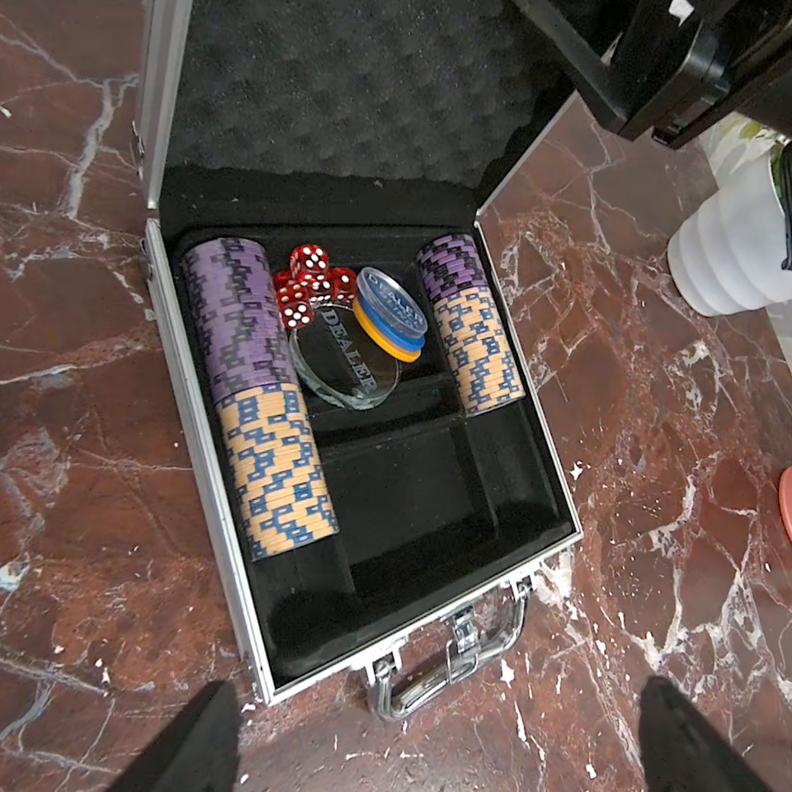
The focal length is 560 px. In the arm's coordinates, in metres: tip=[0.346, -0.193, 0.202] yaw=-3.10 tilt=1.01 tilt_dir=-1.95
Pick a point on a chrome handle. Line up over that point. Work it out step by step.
Chrome handle: at (469, 653)
Spot straight below the gripper: (197, 678)
Offset right in the picture ≈ 0.143 m
Offset up in the picture ≈ 0.008 m
Picture right, in the arm's axes = (cos(yaw), sin(yaw)) = (cos(-3.10), sin(-3.10)) = (-0.999, -0.042)
Picture up, in the arm's axes = (-sin(yaw), cos(yaw)) = (0.042, -0.999)
Move = offset right × picture right + offset up × picture up = 0.143 × (-0.999, -0.042) + 0.008 × (0.042, -0.999) = (-0.143, -0.014) m
Goal = tip + move = (0.346, -0.193) + (-0.143, -0.014) = (0.203, -0.207) m
Distance to move = √((-0.143)² + (-0.014)²) = 0.144 m
Already lined up (within 0.02 m)? 0.144 ≥ 0.02, so no
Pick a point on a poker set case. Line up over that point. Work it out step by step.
Poker set case: at (353, 86)
Spot straight below the gripper: (197, 678)
Offset right in the picture ≈ 0.007 m
Offset up in the picture ≈ 0.225 m
Picture right, in the arm's axes = (cos(yaw), sin(yaw)) = (cos(-3.10), sin(-3.10)) = (-0.999, -0.042)
Picture up, in the arm's axes = (-sin(yaw), cos(yaw)) = (0.042, -0.999)
Move = offset right × picture right + offset up × picture up = 0.007 × (-0.999, -0.042) + 0.225 × (0.042, -0.999) = (0.002, -0.225) m
Goal = tip + move = (0.346, -0.193) + (0.002, -0.225) = (0.348, -0.418) m
Distance to move = √(0.002² + (-0.225)²) = 0.225 m
Already lined up (within 0.02 m)? 0.225 ≥ 0.02, so no
